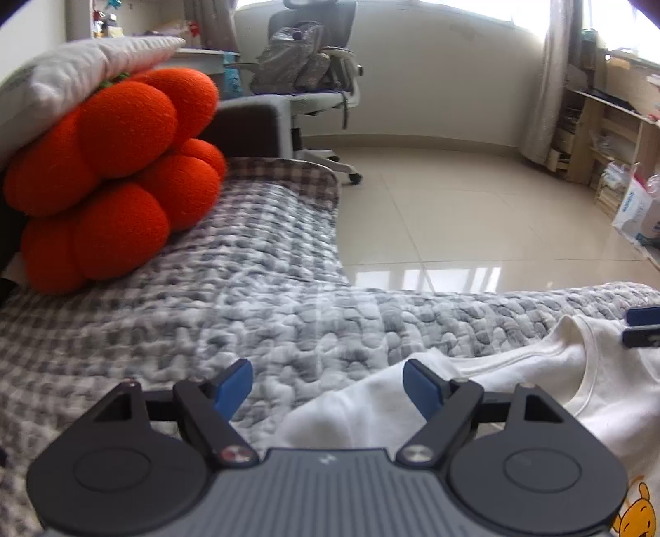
Input: Is the spot at pixel (433,144) at less than 440 cm from the camera?
A: Yes
B: No
Output: A
Input: Find the depth of the spot at pixel (376,196).
A: 90 cm
B: 130 cm
Output: B
Input: Can you tell me which is farther away, the spot at pixel (268,89) or the spot at pixel (310,304)?
A: the spot at pixel (310,304)
B: the spot at pixel (268,89)
Output: B
Input: Check whether the spot at pixel (307,476) lies at a greater depth than the spot at pixel (549,295).
A: No
B: Yes
Output: A
Input: Give the 3D distance separating the spot at pixel (359,415) and the spot at pixel (433,144).
A: 399 cm
B: 114 cm
C: 213 cm
D: 61 cm
Output: C
Input: Depth reading at the spot at pixel (359,415)?
A: 11 cm
B: 15 cm
Output: B
